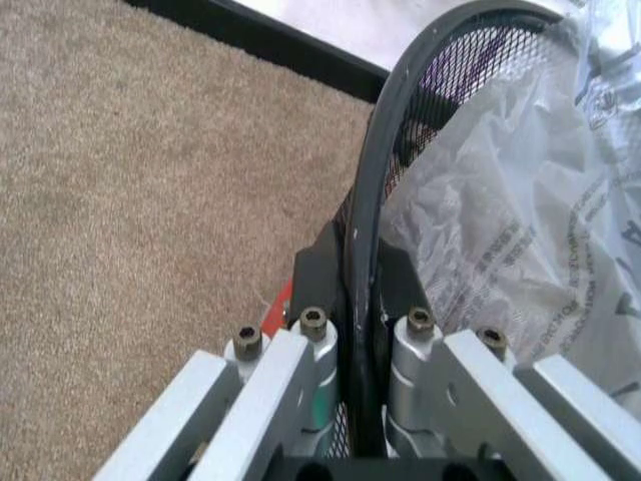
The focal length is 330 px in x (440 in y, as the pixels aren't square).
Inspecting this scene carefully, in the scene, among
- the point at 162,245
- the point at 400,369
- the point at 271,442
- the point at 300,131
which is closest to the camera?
the point at 271,442

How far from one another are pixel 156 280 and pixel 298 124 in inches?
9.12

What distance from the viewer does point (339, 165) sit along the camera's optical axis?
453 mm

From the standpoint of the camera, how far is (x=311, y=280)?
0.356ft

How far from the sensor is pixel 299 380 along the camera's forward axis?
7.8 cm

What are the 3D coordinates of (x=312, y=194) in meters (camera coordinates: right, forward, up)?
(-0.008, 0.426, 0.047)

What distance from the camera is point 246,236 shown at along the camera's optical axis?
14.91 inches

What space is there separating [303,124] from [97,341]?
0.303 metres

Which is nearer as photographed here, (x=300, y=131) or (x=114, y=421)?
(x=114, y=421)

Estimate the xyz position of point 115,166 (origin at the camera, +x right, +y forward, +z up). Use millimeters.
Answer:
(-214, 339, 60)

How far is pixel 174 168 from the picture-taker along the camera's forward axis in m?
0.363

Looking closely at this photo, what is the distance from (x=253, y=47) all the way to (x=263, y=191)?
0.485 feet

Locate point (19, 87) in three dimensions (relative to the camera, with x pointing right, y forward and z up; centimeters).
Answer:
(-29.9, 32.1, 11.6)

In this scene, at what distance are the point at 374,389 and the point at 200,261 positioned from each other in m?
0.292

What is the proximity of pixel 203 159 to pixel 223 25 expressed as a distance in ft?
0.434

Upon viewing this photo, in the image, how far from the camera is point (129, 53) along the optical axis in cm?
37.1

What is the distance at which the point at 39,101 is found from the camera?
325 mm

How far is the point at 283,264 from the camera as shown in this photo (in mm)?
390

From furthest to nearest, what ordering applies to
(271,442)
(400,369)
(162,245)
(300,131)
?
1. (300,131)
2. (162,245)
3. (400,369)
4. (271,442)

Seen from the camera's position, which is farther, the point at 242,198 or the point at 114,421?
the point at 242,198

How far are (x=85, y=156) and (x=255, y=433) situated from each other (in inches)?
14.35

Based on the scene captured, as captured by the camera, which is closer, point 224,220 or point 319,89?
point 224,220

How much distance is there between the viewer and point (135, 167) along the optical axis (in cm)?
34.7
